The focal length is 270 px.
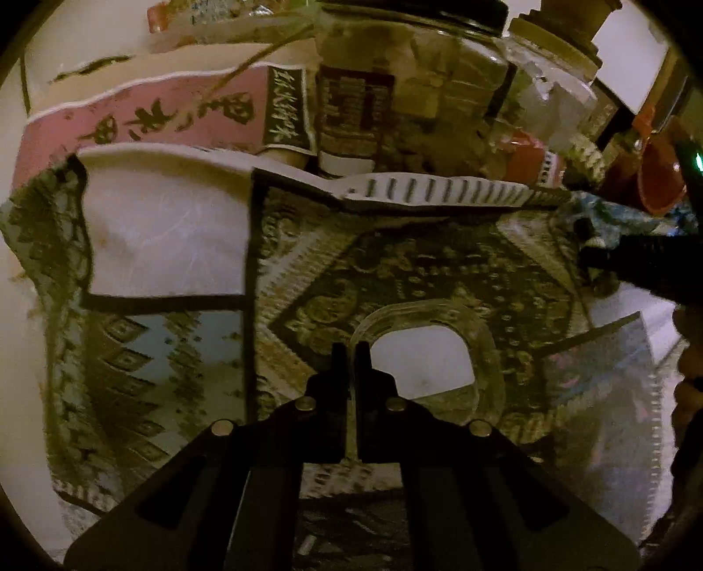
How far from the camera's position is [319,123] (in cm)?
11.4

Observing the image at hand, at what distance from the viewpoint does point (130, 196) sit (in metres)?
0.081

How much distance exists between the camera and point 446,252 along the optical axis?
16.9cm

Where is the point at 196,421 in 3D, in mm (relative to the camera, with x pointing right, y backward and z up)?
(-79, -108, -70)

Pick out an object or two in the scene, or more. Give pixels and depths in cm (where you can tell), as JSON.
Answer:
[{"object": "pink printed package", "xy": [153, 118], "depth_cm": 12.4}, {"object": "clear plastic tray", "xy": [479, 324]}, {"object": "patterned cloth", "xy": [418, 272], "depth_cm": 16.1}]

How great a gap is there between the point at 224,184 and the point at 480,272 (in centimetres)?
15.9

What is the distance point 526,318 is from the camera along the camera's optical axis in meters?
0.154

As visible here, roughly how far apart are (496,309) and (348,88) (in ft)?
0.493

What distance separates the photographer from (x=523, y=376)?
0.446 ft

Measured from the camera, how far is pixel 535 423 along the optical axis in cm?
12.1

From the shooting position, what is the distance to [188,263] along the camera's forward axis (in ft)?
0.333

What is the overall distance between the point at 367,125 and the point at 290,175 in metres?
0.043

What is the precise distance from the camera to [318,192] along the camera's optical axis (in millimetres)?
108

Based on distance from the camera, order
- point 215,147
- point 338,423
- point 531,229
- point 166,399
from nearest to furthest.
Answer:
point 338,423 < point 166,399 < point 215,147 < point 531,229

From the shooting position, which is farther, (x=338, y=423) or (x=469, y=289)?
(x=469, y=289)

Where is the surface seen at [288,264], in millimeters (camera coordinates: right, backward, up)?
(-31, -134, 10)

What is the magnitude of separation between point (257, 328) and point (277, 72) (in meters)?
0.194

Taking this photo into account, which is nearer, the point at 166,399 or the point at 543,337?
the point at 166,399
